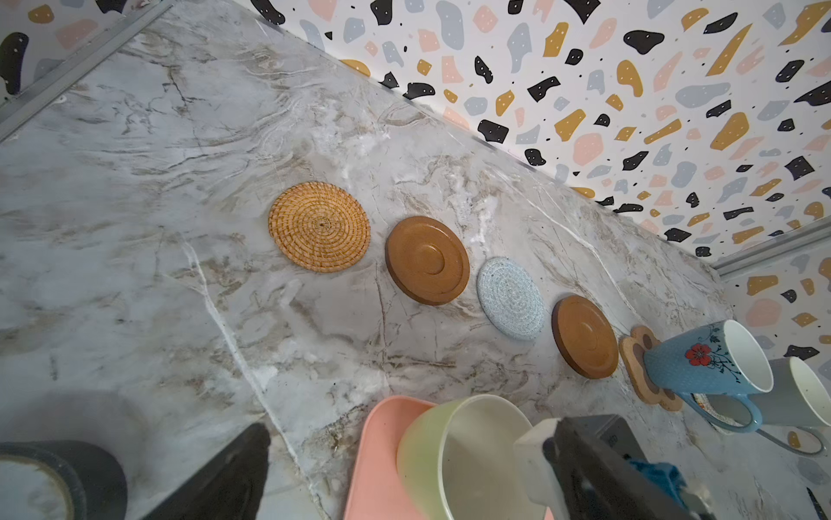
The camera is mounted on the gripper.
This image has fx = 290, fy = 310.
> Hey, how wide's the brown wooden coaster located at (428,264), in millimeters? Leave out the unit.
107
> Tell me which of the brown wooden coaster located at (428,264) and the light green cup is more distant from the lens.
brown wooden coaster
> Tell me if the cream woven round located at (318,222) is wider than 200 millimetres. True or false?
False.
> Camera distance of the cream woven round located at (318,222), in millimeters? Leave out the unit.
319
> Give an estimate of the distance between the blue-grey coaster located at (509,293) and the light green cup located at (436,439). [millimeters] Leave out the unit.
241
> camera to the blue-grey coaster located at (509,293) distance pls
[millimeters] Leave out the unit.
385
